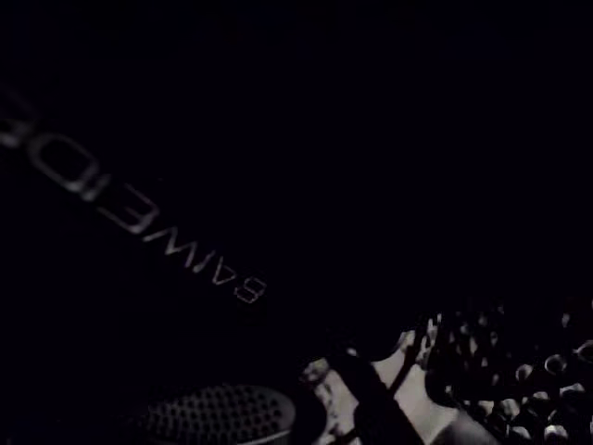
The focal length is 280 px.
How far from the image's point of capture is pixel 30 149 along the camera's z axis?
0.035m

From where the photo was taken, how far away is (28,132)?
3.5 cm

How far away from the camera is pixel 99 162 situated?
44 mm

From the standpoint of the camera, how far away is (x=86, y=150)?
4.3 cm

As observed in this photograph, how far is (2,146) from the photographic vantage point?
0.108 feet

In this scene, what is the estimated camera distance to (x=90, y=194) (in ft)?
0.137

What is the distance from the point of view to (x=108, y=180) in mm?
46

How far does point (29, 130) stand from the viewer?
35mm

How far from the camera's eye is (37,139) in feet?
0.118
